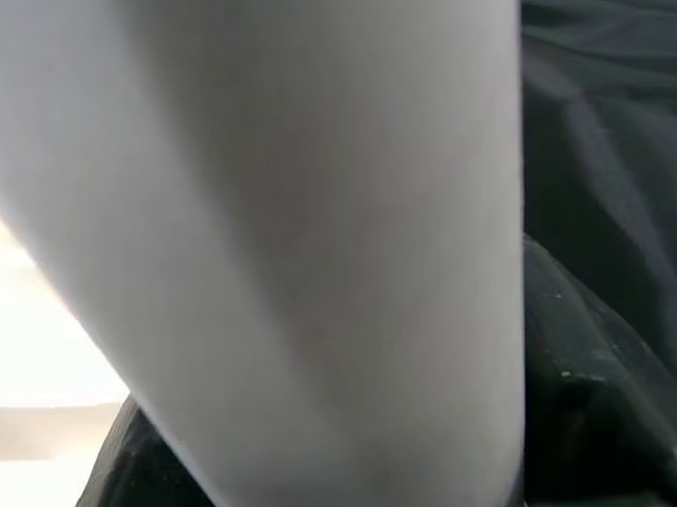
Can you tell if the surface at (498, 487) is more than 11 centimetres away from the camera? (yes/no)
no
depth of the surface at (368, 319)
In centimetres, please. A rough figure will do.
~6 centimetres
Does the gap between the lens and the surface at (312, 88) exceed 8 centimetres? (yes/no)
no
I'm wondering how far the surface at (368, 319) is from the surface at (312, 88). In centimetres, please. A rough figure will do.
~3 centimetres
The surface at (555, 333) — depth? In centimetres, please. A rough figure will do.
~6 centimetres
